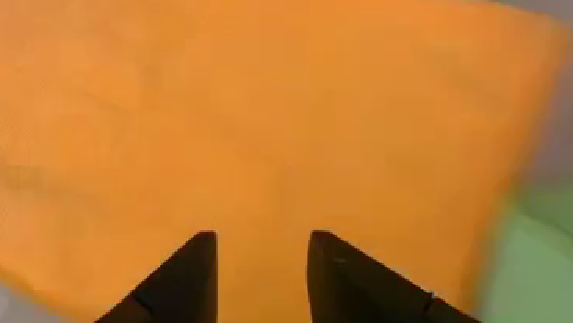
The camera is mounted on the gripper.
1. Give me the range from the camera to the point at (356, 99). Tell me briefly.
The point at (356, 99) sits about 22.7 cm away.
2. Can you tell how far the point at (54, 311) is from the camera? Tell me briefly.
Depth: 20.6 cm.
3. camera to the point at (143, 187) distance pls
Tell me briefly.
The depth is 22.0 cm.
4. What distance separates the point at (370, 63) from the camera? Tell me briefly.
23.2 cm from the camera.
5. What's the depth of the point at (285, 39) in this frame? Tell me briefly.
Around 23.8 cm.
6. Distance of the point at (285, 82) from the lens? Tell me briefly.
The camera is 23.2 cm from the point at (285, 82).
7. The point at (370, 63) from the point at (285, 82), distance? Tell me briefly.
~3.8 cm
